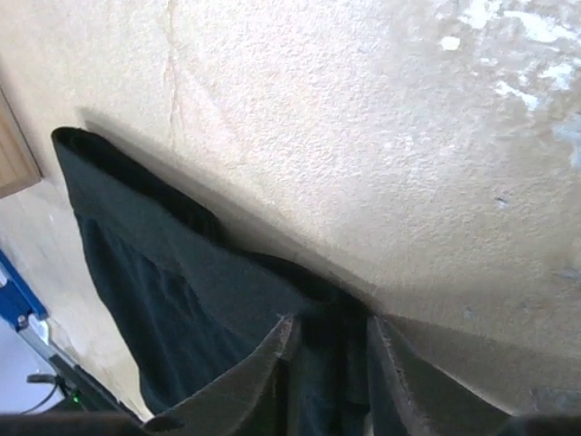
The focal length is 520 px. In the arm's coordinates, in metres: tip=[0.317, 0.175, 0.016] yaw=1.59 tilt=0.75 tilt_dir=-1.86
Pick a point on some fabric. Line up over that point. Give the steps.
Fabric: pixel (198, 295)
Spot straight below the gripper: (341, 320)
Offset right in the image ≈ -0.070 m
Offset up in the image ≈ -0.027 m (measured parallel to the ground, though from here the point appears above the landing spot)
Image right, in the arm's axes = (cos(yaw), sin(yaw)) = (cos(1.59), sin(1.59)) = (-0.019, 1.000)
Image up, in the arm's axes = (-sin(yaw), cos(yaw)) = (-1.000, -0.019)
Move = offset right × image right + offset up × image up = -0.070 × (-0.019, 1.000) + (-0.027) × (-1.000, -0.019) = (0.028, -0.069) m
New position = tip + move = (0.317, 0.175) + (0.028, -0.069) = (0.345, 0.106) m
Distance to move = √(0.028² + (-0.069)²) = 0.074 m
Lined up before the move (within 0.02 m)? 0.074 ≥ 0.02, so no
